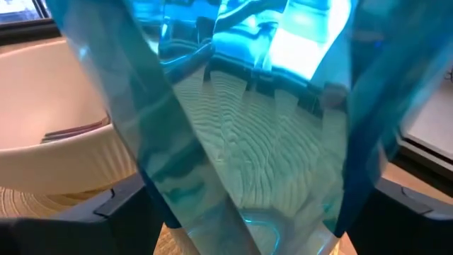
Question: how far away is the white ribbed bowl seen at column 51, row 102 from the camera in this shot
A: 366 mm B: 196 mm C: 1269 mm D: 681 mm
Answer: B

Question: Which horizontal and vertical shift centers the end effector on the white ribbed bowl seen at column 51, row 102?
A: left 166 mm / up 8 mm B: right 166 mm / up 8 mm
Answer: A

